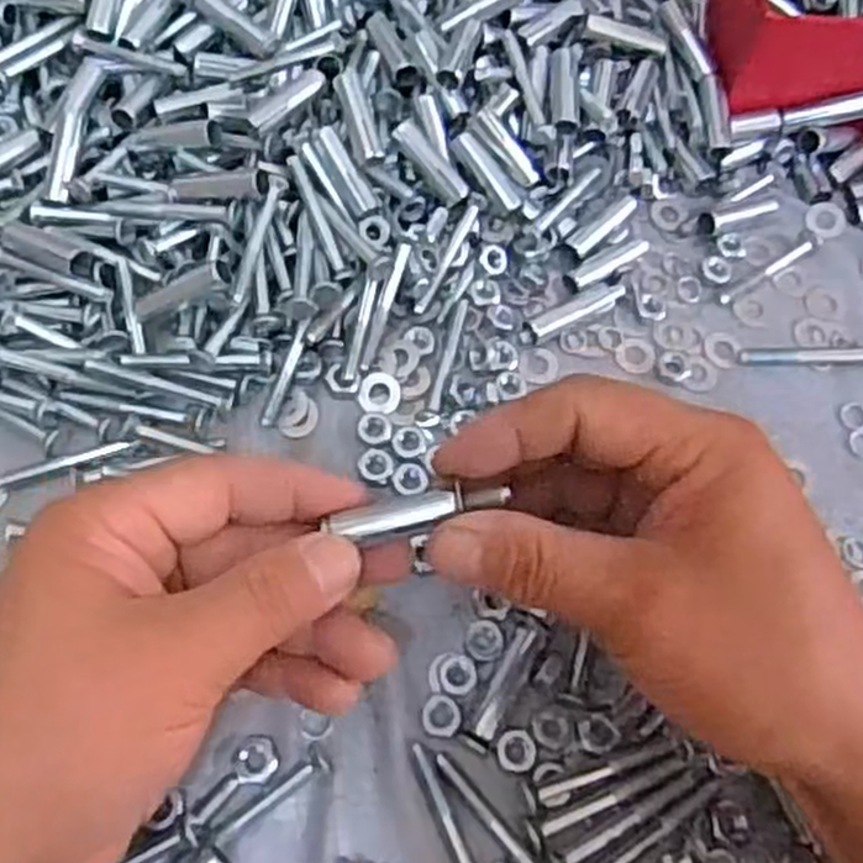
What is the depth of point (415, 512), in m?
0.279
